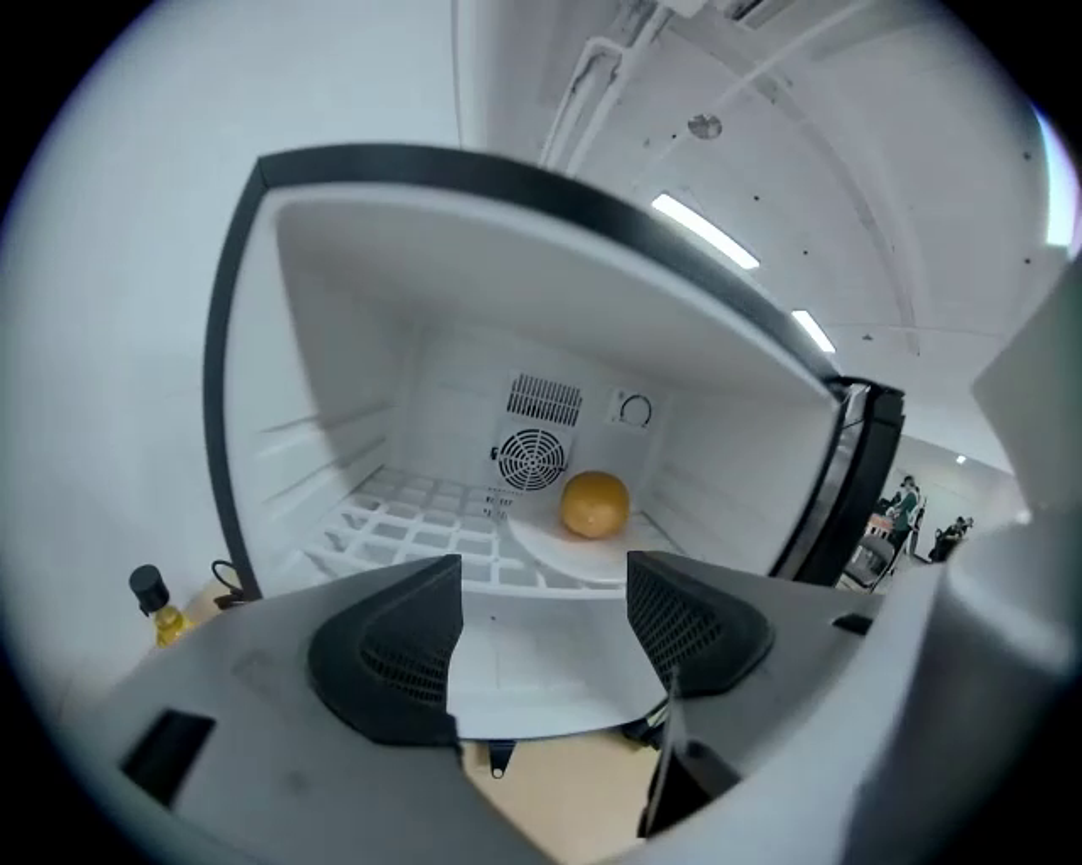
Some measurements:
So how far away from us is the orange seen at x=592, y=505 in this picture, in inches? 8.8
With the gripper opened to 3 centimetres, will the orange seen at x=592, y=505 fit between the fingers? No
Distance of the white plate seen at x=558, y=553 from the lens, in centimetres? 20.8
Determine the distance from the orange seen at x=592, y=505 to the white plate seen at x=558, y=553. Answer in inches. 2.0
